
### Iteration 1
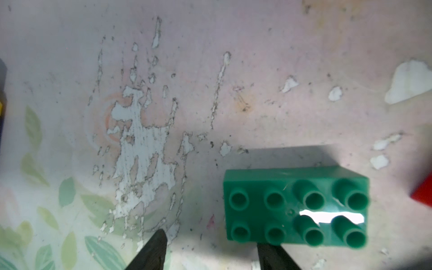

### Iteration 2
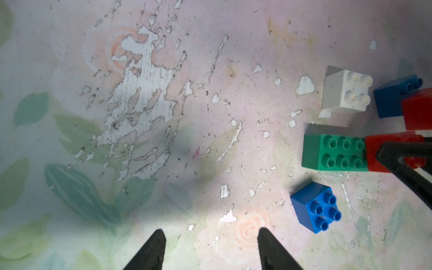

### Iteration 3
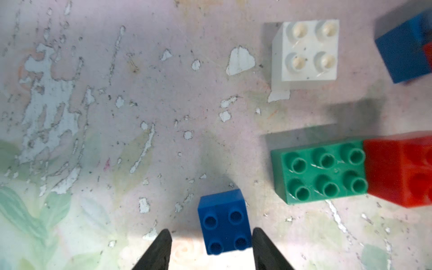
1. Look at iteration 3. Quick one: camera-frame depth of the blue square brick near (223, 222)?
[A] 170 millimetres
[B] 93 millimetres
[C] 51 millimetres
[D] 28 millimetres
[B] 93 millimetres
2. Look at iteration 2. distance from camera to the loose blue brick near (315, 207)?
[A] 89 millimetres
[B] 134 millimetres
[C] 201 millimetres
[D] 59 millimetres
[B] 134 millimetres
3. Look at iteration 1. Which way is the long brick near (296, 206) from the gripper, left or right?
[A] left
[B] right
[B] right
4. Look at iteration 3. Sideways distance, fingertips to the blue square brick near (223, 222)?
7 millimetres to the right
